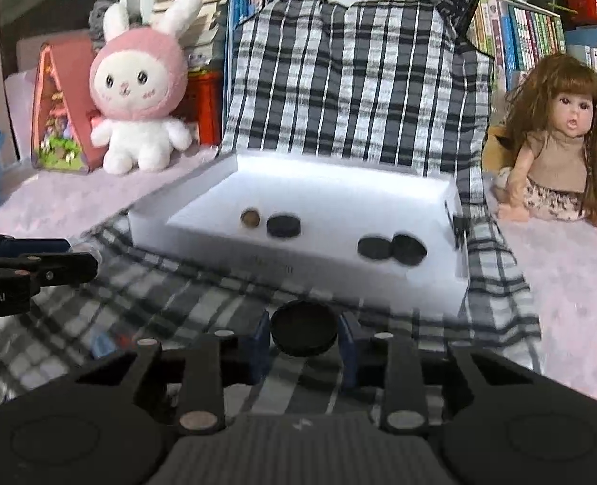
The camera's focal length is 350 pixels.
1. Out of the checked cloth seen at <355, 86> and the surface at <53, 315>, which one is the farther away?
the checked cloth seen at <355, 86>
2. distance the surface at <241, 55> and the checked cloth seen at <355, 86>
18.6 centimeters
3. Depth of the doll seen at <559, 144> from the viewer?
36.6 centimeters
